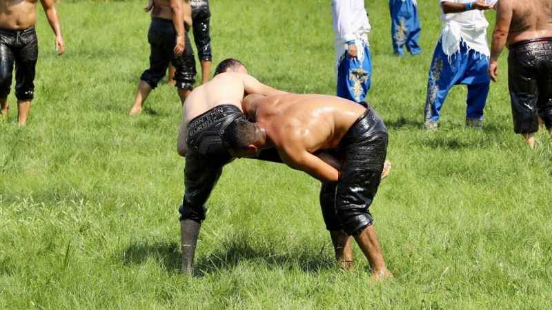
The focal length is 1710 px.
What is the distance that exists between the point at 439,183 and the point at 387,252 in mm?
3750

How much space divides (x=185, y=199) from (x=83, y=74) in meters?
14.7

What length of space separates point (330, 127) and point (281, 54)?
21416 millimetres

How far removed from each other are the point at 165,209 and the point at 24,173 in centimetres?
230

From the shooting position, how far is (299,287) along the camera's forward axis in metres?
9.34

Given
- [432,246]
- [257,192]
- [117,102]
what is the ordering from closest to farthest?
[432,246] < [257,192] < [117,102]

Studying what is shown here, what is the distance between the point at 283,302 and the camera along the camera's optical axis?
8.91 meters

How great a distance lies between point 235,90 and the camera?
1025 cm

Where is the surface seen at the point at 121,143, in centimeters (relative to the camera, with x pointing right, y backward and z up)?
(-152, -1689, 11)

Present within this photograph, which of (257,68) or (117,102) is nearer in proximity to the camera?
(117,102)

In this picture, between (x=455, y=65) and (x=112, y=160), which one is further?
(x=455, y=65)

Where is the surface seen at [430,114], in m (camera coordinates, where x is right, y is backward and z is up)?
(1.68, -18.62, 0.44)

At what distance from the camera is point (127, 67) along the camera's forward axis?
2644cm

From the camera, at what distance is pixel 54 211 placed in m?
12.1

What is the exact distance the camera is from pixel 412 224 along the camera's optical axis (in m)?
11.8

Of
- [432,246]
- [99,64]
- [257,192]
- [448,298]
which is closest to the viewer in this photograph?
[448,298]

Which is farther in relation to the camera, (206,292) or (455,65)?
(455,65)

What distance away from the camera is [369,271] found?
10.0 meters

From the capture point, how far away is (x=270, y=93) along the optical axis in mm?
10273

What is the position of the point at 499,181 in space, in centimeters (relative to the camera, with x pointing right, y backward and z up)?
(184, -1408, -22)

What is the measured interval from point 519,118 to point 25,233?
19.7 ft

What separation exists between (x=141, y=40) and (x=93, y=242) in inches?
837

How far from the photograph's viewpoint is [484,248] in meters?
10.6
